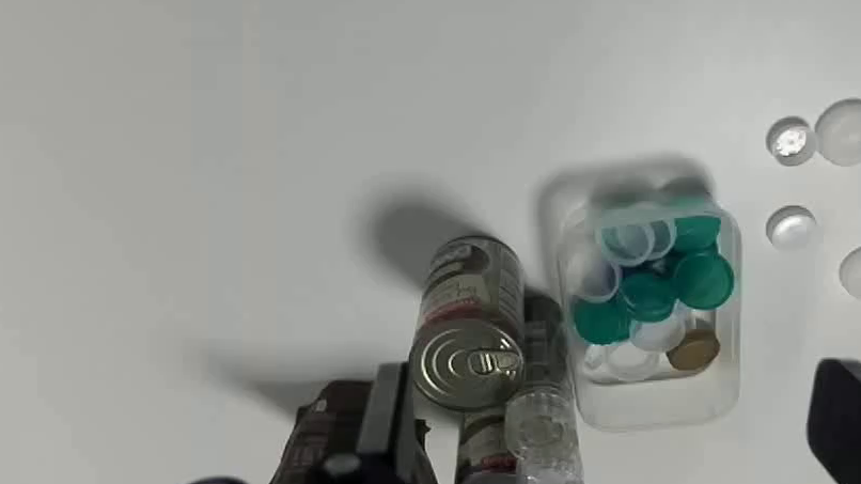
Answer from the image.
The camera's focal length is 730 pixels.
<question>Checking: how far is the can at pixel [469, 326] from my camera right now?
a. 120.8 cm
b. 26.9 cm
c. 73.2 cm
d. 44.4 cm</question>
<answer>d</answer>
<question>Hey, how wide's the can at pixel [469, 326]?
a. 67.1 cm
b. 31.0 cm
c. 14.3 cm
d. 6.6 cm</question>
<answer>d</answer>
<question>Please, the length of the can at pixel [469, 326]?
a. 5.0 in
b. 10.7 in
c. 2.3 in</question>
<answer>a</answer>
